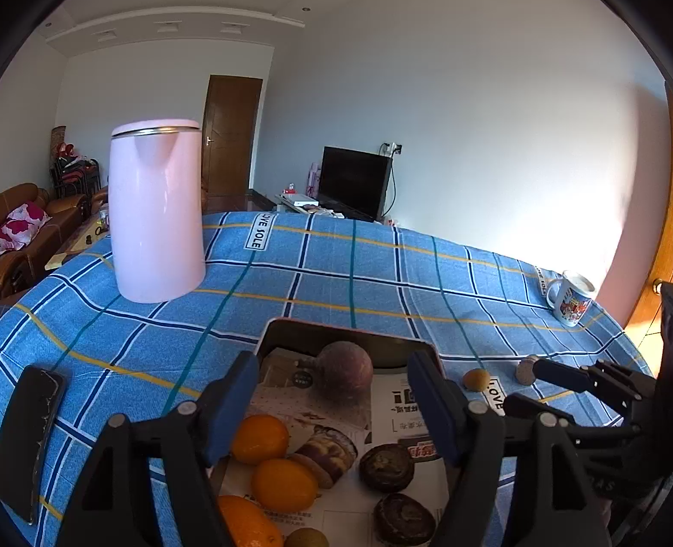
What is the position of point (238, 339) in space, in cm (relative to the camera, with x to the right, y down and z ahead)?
(-9.7, 6.5, 24.3)

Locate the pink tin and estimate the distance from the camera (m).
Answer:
[352,333], 0.217 m

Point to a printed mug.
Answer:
(571, 296)

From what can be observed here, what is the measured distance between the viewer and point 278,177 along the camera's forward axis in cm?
327.3

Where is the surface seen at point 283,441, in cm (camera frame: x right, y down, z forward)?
(-3.3, 10.3, 13.6)

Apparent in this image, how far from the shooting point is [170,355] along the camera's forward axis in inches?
7.89

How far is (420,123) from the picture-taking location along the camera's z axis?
1438mm

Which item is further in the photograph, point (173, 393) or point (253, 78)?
point (253, 78)

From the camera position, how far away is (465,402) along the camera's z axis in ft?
0.24

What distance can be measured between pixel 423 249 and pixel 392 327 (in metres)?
0.21

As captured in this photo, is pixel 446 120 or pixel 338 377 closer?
pixel 338 377

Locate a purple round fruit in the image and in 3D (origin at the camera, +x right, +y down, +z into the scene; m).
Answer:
(343,371), at (0.005, 0.070, 0.180)

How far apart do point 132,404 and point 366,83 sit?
2.34 m

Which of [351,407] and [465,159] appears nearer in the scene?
[351,407]

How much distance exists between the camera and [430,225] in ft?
5.04

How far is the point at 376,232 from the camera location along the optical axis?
1.501 ft

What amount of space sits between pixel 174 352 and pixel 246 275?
17.1 centimetres

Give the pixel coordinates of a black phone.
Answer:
(28, 431)

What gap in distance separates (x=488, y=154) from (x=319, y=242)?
1242mm

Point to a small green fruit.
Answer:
[307, 541]

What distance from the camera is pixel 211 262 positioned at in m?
0.38

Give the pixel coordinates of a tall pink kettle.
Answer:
(157,212)

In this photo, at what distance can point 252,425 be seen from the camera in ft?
0.45
